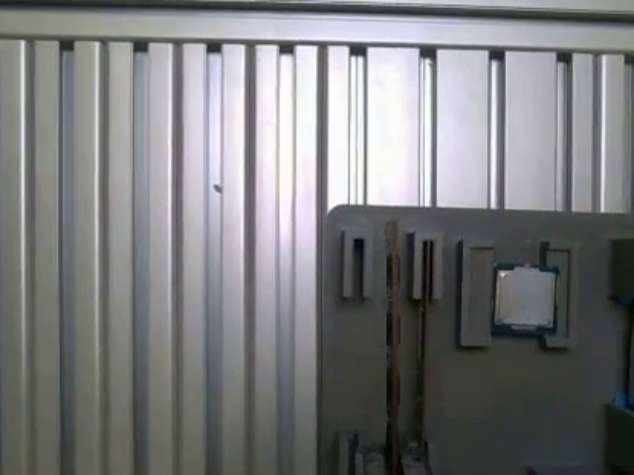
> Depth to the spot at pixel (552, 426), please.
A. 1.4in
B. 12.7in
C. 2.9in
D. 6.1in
B
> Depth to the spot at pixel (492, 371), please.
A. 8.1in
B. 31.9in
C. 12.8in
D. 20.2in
C
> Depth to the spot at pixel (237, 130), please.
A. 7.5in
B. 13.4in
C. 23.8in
B
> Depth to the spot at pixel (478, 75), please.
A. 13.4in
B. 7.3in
A
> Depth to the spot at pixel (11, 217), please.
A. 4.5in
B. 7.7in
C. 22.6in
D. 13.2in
D
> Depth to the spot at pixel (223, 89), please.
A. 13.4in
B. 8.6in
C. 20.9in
A
